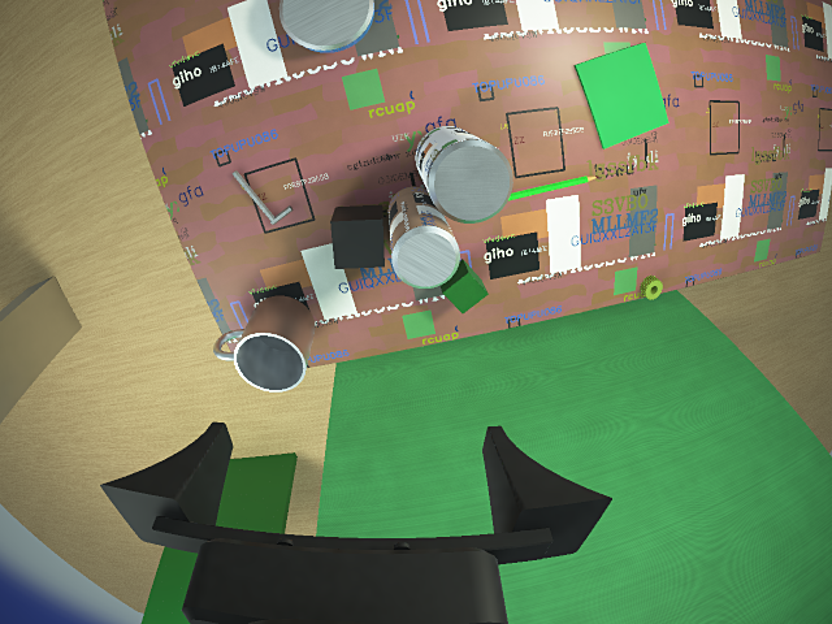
<question>Tool tip moves 40cm along its heading. Still short of the can at (x=420, y=239) afterwards?</question>
<answer>No</answer>
<question>In your own frame, how far and which ways do you need to move to touch the hex key (centimetres)? Reply in plain English.</question>
<answer>Move 12.1cm to the left, 1.6cm up and 30.4cm forward.</answer>
<question>I'm teleoperating. How do I nudge the gripper in its own frame to get to the can at (x=463, y=174) (centimetres)? Reply in plain English.</question>
<answer>6.9cm to the right, 6.5cm up and 19.0cm forward from the fingertips.</answer>
<question>what's the side-to-side gap from the fingers to the mug
(Unit: centimetres) Reply in plain English.</question>
<answer>13.5cm to the left, approximately.</answer>
